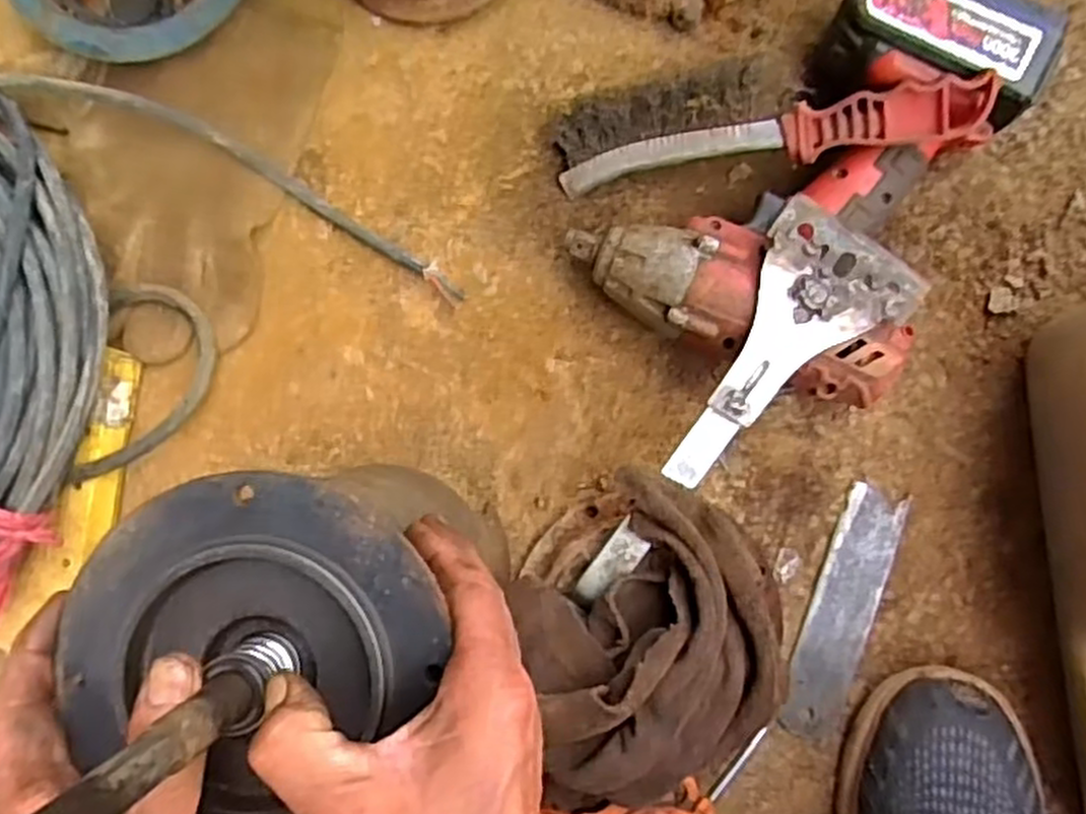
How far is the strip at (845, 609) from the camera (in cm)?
47.7
